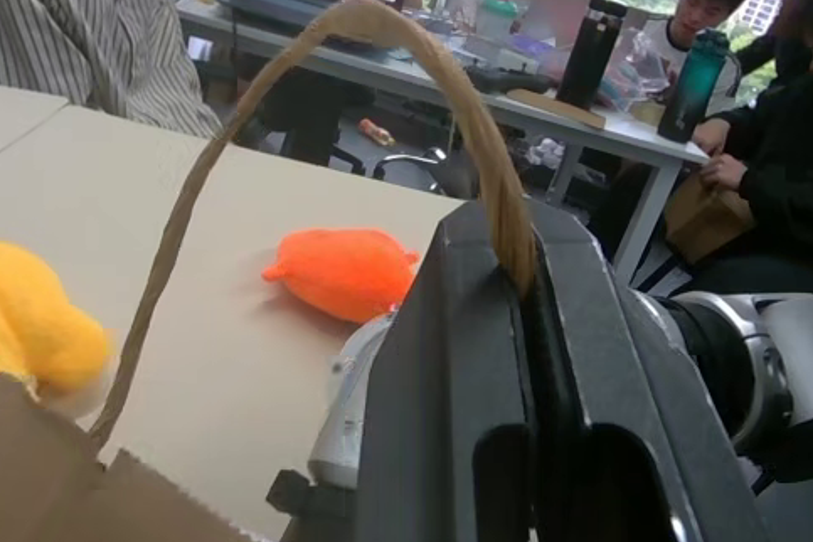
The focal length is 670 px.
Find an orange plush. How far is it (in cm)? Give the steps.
Location: (352, 275)
Edges: (321, 310), (362, 228)
Apparent size = sqrt((362 - 321)^2 + (310 - 228)^2) = 92 px
Real size ≈ 6.4 cm
Distance = focal length * real size / apparent size = 670 * 6.4 / 92 = 46.6 cm
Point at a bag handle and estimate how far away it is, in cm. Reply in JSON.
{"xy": [510, 217], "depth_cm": 7.3}
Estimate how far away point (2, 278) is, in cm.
32.8
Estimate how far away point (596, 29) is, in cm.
120.8
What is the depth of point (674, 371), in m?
0.064
